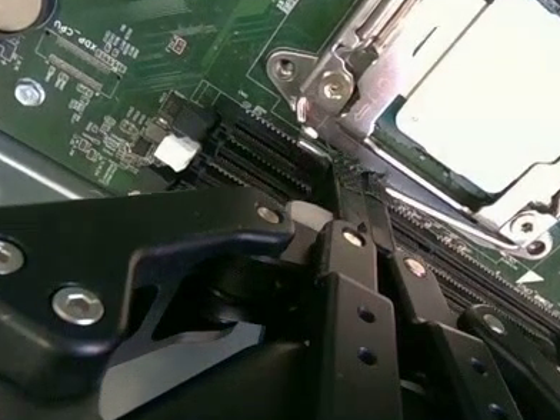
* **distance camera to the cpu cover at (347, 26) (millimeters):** 136
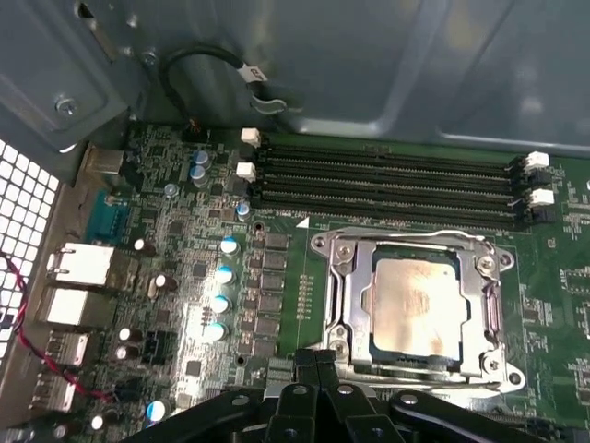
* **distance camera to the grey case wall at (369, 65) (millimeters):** 160
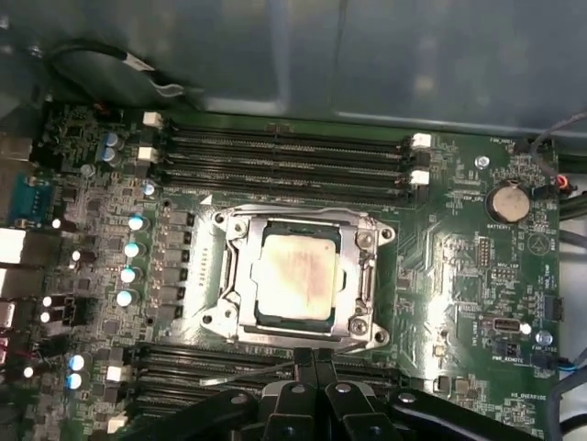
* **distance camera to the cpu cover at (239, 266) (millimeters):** 197
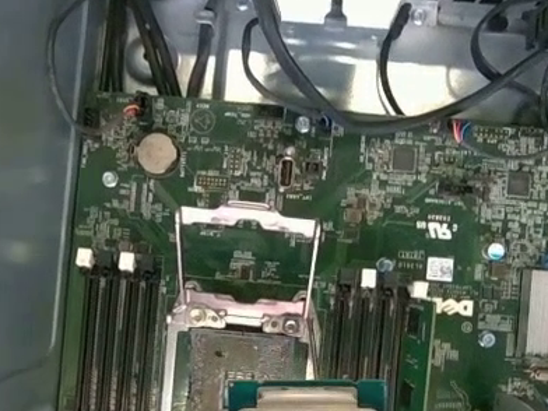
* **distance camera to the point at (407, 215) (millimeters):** 276
